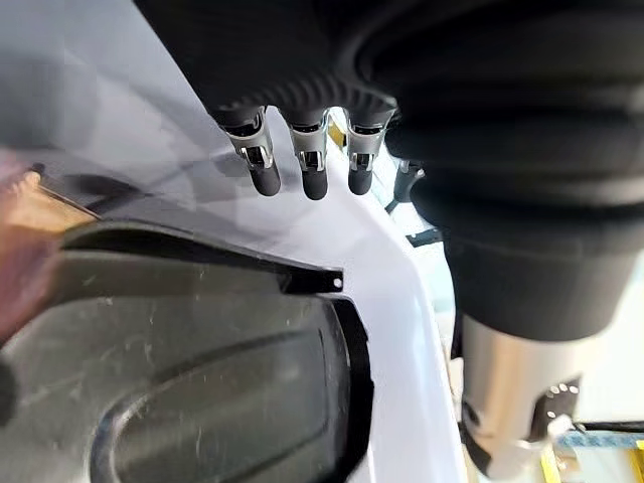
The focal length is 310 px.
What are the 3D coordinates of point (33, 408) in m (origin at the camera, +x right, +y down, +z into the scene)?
(-0.074, 0.037, 0.078)

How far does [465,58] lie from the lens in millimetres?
49

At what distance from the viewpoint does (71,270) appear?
3.75 inches

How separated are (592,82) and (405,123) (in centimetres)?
3.1

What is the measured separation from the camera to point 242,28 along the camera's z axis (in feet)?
0.20

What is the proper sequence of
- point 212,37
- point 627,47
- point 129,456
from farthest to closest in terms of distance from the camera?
point 129,456
point 212,37
point 627,47

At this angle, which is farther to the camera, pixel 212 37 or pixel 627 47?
pixel 212 37

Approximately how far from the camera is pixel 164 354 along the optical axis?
11.0 cm

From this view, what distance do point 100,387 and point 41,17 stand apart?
0.13 metres

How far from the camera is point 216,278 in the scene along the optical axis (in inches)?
5.44

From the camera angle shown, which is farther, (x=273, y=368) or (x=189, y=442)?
(x=273, y=368)

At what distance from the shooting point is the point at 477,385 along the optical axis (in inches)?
3.15

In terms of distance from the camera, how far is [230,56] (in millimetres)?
70

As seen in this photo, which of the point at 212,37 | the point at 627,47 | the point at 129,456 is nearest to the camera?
the point at 627,47

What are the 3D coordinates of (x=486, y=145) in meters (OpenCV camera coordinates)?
(0.027, -0.020, 0.054)

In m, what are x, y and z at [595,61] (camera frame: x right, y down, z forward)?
(0.035, -0.026, 0.042)

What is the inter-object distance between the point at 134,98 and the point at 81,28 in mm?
30

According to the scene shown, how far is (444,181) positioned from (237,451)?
0.398ft

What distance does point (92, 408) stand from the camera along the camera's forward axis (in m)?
0.09

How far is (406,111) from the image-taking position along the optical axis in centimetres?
6.3

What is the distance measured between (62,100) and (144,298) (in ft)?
0.33

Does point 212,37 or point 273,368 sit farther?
point 273,368

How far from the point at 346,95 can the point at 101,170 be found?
15.8 centimetres
